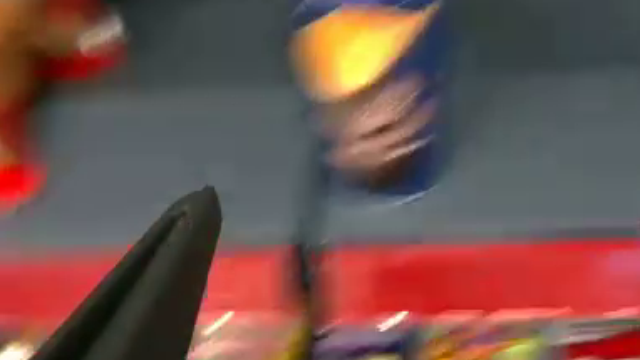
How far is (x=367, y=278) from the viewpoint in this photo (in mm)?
257

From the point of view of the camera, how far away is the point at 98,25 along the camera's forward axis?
41.6 centimetres

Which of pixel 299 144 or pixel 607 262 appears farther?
pixel 299 144

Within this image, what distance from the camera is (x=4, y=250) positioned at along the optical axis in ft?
0.979

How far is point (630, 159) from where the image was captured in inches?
10.71

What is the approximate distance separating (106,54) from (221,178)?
0.167 metres

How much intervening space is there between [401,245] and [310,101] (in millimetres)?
131

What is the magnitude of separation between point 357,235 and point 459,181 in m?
0.061

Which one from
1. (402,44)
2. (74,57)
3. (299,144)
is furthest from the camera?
(74,57)

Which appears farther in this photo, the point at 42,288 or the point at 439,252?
the point at 42,288

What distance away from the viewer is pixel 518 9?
0.410m

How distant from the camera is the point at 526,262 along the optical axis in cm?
24.2

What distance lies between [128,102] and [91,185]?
0.077 metres

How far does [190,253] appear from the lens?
0.378 feet

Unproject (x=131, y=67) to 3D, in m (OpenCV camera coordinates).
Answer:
(-0.128, -0.076, 0.413)

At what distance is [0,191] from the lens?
0.323 m

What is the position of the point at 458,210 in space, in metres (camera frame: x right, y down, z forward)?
(0.067, 0.015, 0.260)

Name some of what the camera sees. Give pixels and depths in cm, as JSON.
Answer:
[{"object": "blue can", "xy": [371, 74], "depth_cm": 22.7}]
